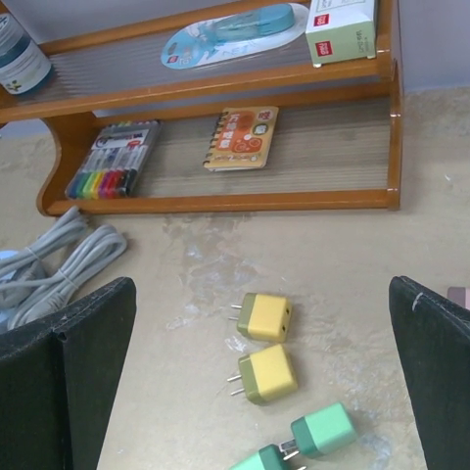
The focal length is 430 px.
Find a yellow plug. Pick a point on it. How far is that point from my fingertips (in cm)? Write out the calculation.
Where the fingertips would meet: pixel (261, 285), depth ~ 15.0 cm
Yellow plug: pixel (262, 318), depth ~ 40.6 cm
Ahead = object depth - fingertip depth = 40.6 - 15.0 = 25.6 cm
Right of the fingertips ~ -0.2 cm
Down from the fingertips ~ 5.8 cm
Total distance = sqrt(ahead**2 + right**2 + down**2) = sqrt(25.6**2 + (-0.2)**2 + 5.8**2) = 26.2 cm
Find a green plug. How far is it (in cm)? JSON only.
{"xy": [323, 430], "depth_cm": 32.6}
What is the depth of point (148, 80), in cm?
44.4
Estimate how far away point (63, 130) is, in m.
0.62
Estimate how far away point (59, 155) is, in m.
0.62
